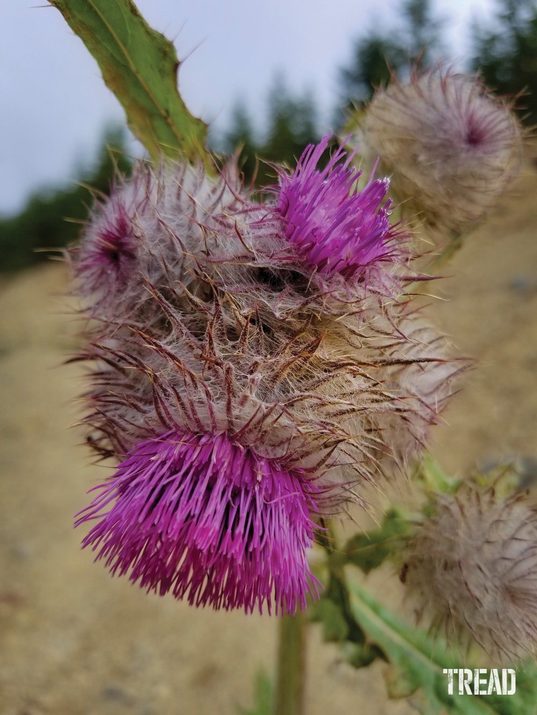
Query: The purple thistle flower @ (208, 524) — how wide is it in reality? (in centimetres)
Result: Looks like 3.9 centimetres.
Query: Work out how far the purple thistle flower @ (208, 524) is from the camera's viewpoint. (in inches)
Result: 5.0 inches.
